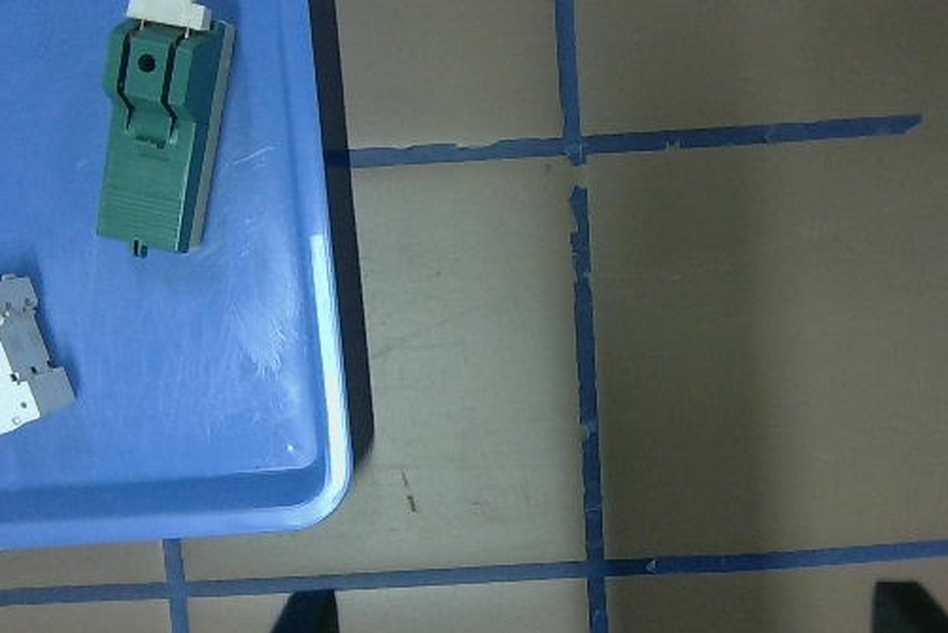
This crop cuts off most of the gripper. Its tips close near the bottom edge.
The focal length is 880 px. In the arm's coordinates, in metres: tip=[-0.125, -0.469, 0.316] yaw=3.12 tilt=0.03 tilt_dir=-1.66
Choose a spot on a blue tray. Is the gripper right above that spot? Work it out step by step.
Blue tray: pixel (204, 427)
Spot straight below the gripper: (556, 345)
Error right in the picture ≈ -0.196 m
Error up in the picture ≈ -0.042 m
Picture right, in the arm's axes = (cos(yaw), sin(yaw)) = (cos(3.12), sin(3.12)) = (-1.000, 0.022)
Picture up, in the arm's axes = (-sin(yaw), cos(yaw)) = (-0.022, -1.000)
Move = error right × picture right + error up × picture up = -0.196 × (-1.000, 0.022) + (-0.042) × (-0.022, -1.000) = (0.197, 0.038) m
Target = tip + move = (-0.125, -0.469) + (0.197, 0.038) = (0.072, -0.431) m
Length of the move = √(0.197² + 0.038²) = 0.201 m
Lined up (within 0.02 m)? 0.201 ≥ 0.02, so no
